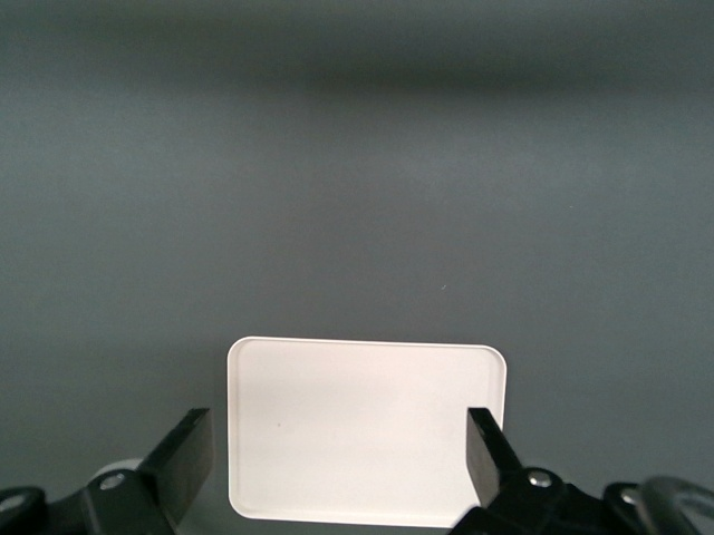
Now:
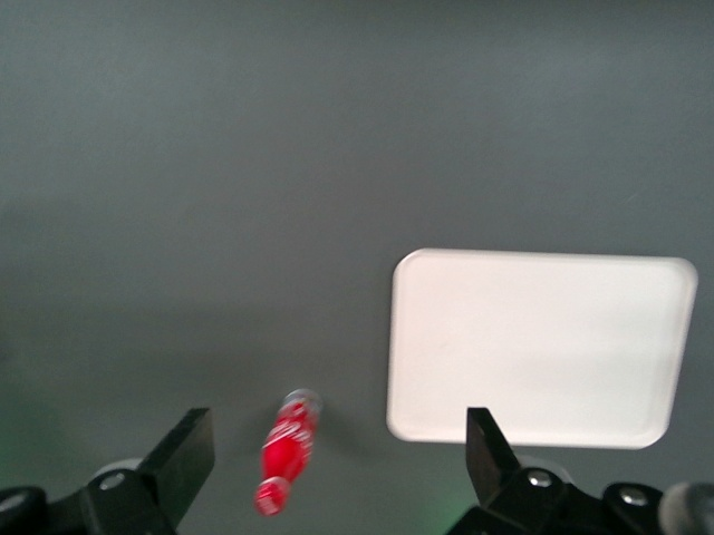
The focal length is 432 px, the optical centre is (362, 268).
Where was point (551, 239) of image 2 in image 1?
[370, 326]
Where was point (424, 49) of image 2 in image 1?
[246, 161]
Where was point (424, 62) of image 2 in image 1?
[246, 172]
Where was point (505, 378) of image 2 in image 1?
[339, 457]
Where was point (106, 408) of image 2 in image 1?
out of view
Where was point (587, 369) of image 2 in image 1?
[415, 449]
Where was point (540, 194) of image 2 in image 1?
[357, 286]
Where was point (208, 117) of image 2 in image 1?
[58, 217]
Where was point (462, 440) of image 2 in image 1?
[302, 518]
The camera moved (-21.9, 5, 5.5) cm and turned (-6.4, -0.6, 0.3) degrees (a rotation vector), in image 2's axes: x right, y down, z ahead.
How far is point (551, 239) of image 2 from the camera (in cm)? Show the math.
Same point in image 1: (370, 326)
Lens distortion: small
Without the rotation = (370, 326) rotated by (6.4, 0.6, -0.3) degrees = (375, 277)
Shift in x = 375 − 551 = -176 px
Pixels from centre = 375 − 362 = 13 px
Depth = (focal length × move right − pixels from centre × move ahead) ÷ shift = (432 × (-21.9) − 13 × 5.5) ÷ (-176) = (-9460.8 − 71.5) ÷ (-176) = -9532.3 ÷ (-176) = 54.2 cm
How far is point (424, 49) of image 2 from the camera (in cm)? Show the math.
Same point in image 1: (246, 161)
Lens distortion: small
Without the rotation = (246, 161) rotated by (6.4, 0.6, -0.3) degrees = (246, 109)
Shift in x = 246 − 424 = -178 px
Pixels from centre = 246 − 362 = -116 px
Depth = (focal length × move right − pixels from centre × move ahead) ÷ shift = (432 × (-21.9) − (-116) × 5.5) ÷ (-178) = (-9460.8 − (-638)) ÷ (-178) = -8822.8 ÷ (-178) = 49.6 cm
